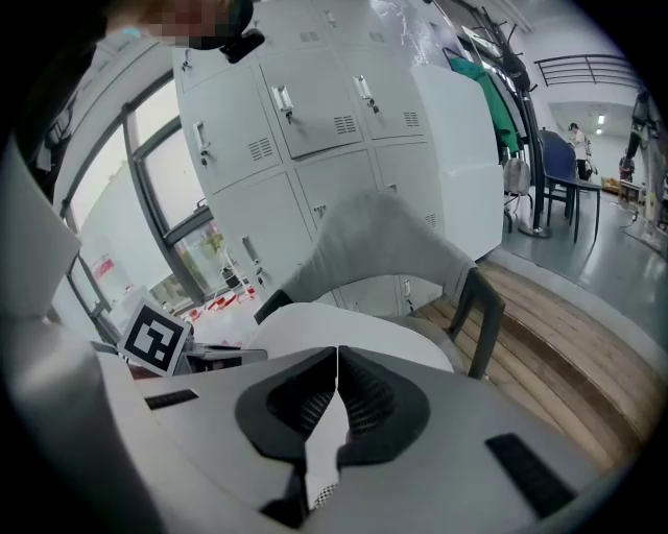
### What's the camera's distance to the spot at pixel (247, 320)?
roughly 31.0 inches

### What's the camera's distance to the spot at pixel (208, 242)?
roughly 44.4 inches

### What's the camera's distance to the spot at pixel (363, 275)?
roughly 21.1 inches

